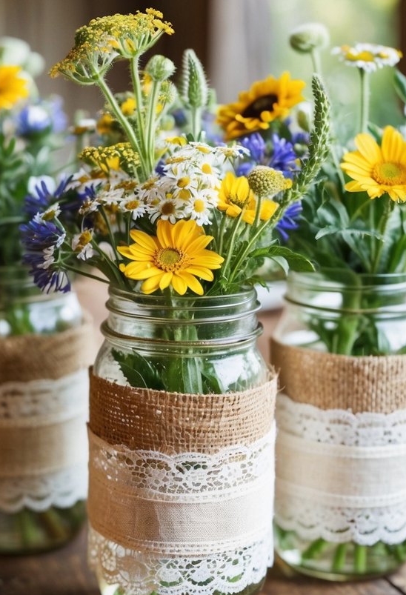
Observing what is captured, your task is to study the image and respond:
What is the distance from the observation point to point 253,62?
2.87 m

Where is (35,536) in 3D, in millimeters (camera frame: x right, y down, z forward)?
(-136, 194, 730)

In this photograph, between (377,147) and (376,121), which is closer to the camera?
(377,147)

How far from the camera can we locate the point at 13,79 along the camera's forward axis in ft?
2.23

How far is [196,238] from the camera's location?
519 mm

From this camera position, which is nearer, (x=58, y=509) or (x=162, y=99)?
(x=162, y=99)

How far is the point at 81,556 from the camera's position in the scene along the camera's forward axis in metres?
0.72

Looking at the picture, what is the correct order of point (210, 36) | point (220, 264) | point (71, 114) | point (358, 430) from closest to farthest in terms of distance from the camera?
1. point (220, 264)
2. point (358, 430)
3. point (210, 36)
4. point (71, 114)

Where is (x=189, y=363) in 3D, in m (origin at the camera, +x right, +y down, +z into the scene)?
(-0.01, 0.04, 0.56)

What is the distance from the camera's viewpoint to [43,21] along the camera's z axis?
3.77 metres

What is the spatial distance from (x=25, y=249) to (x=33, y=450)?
168mm

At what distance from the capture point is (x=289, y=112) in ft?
2.00

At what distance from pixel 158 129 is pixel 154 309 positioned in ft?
0.54

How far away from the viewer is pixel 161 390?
1.86 ft

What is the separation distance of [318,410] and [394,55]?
25cm

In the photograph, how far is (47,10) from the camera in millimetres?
3758

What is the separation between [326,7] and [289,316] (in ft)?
19.2

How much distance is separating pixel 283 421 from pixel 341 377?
63 millimetres

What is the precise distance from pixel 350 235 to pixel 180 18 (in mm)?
2694

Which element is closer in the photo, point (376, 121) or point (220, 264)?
point (220, 264)

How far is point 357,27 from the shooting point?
19.8 ft

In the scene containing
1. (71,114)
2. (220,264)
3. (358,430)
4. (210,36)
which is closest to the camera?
(220,264)

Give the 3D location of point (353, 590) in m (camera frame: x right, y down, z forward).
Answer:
(0.11, 0.21, 0.66)
